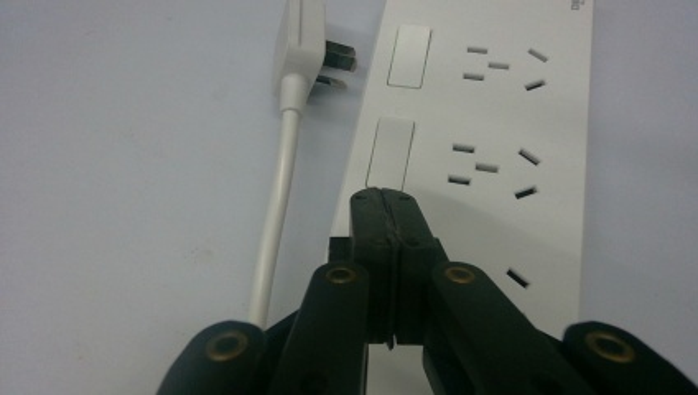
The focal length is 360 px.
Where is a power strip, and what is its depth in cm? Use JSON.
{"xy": [471, 135], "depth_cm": 13.5}
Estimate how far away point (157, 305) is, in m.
0.154
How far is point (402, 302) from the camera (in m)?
0.077
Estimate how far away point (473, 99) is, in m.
0.140
